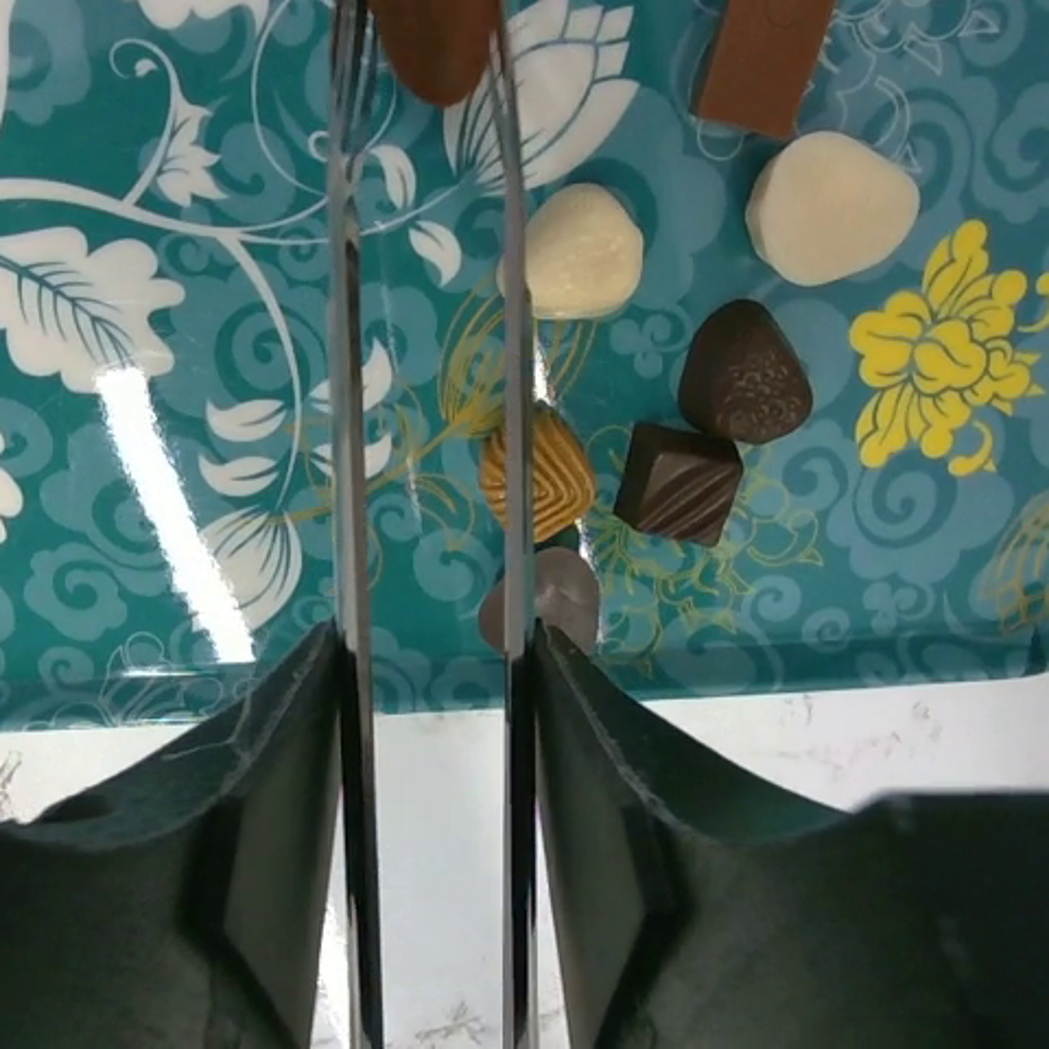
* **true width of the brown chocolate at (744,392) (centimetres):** 3
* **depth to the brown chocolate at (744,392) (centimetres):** 20
